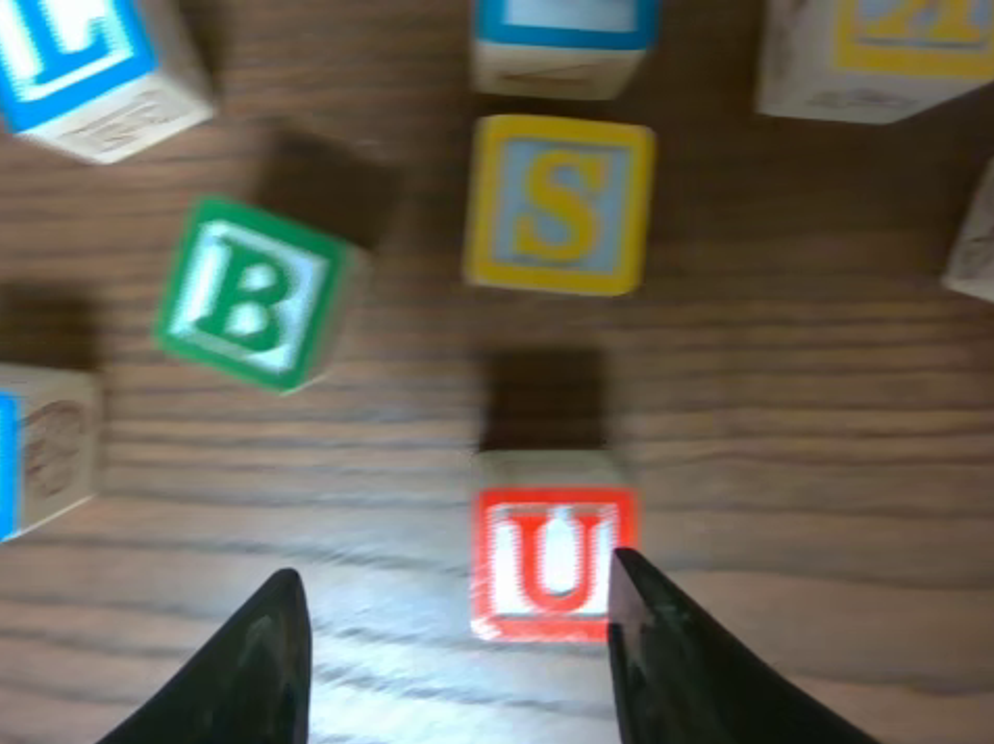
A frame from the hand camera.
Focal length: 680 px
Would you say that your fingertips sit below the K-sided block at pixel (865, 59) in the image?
Yes.
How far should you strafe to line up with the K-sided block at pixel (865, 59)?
In the left-right direction, the K-sided block at pixel (865, 59) is displaced from the claw by 7.3 cm to the right.
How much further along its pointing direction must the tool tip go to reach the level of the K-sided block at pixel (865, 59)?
The along-axis distance from the fingertips to the K-sided block at pixel (865, 59) works out to 5.7 cm.
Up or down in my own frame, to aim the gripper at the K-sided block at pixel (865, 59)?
In the gripper's frame, pointing straight at the K-sided block at pixel (865, 59) requires the gripper to move up.
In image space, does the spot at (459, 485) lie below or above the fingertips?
The spot at (459, 485) appears above the fingertips in the image.
